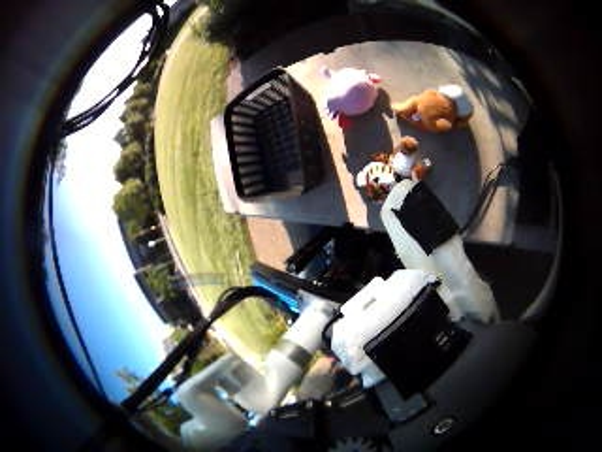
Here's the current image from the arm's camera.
From the look of it, point (x=345, y=187) is 41.4 centimeters from the camera.
The scene depth at point (x=288, y=145) is 45.8 centimeters.
The camera sees point (x=300, y=181) at a depth of 48.4 centimeters.
Point (x=209, y=257) lies at roughly 329.3 centimeters from the camera.
The straight-line distance between point (x=196, y=162) and point (x=209, y=257) is 236.2 centimeters.
Point (x=300, y=181) and point (x=288, y=145) are 13.2 centimeters apart.
Point (x=226, y=127) lies at roughly 41.1 centimeters from the camera.
